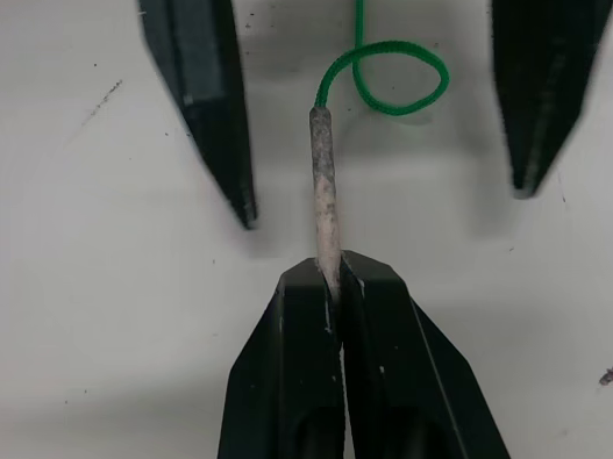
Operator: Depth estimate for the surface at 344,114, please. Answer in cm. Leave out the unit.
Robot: 12.8
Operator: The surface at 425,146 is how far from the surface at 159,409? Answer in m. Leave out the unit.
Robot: 0.094
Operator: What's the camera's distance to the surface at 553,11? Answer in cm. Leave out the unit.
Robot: 8.3
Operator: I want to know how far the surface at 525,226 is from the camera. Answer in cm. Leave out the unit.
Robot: 11.9
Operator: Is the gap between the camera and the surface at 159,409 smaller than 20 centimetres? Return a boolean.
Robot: True
